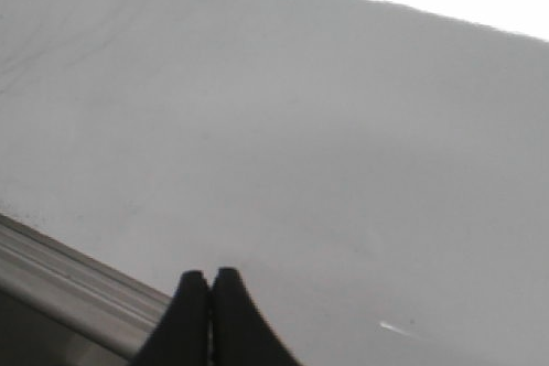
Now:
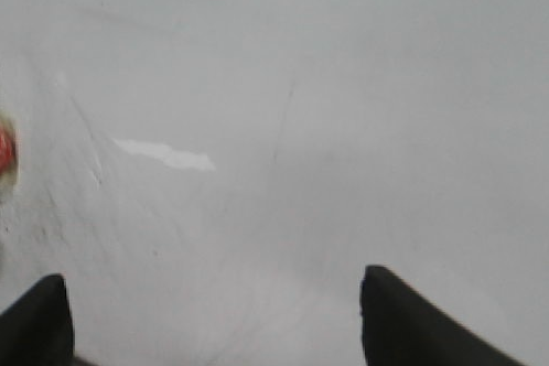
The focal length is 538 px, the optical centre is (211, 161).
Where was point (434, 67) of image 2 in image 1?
out of view
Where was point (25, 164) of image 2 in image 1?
out of view
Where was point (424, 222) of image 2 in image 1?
out of view
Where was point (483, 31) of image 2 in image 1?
out of view
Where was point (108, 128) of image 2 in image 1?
out of view
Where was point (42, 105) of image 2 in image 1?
out of view
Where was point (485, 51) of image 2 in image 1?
out of view
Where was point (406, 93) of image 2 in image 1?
out of view
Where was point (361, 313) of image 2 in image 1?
on the gripper
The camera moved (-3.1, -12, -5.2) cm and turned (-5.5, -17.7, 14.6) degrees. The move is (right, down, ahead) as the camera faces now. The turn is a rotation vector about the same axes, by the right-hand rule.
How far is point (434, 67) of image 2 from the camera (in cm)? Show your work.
Match in image 1: out of view, so can't triangulate
Estimated depth ≈ 20.7 cm
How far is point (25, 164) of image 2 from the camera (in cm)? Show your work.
Match in image 1: out of view, so can't triangulate
Estimated depth ≈ 31.7 cm
